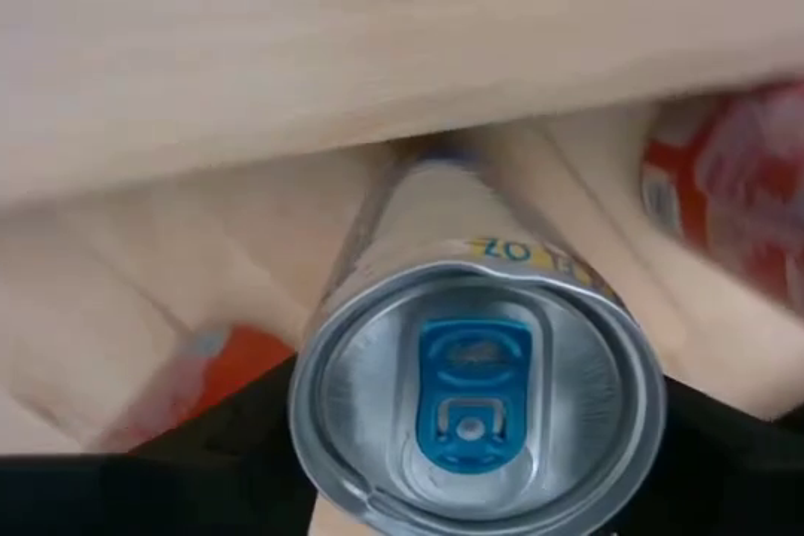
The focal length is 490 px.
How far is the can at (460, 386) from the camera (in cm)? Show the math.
True size ≈ 4.9 cm
Endpoints: (346, 510), (580, 259)
Size in the image = √((580 - 346)² + (510 - 259)²) = 343 px
Distance = focal length · true size / size in the image = 490 · 4.9 / 343 = 7.0 cm
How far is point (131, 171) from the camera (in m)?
0.145
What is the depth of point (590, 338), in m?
0.067
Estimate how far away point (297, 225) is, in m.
0.189
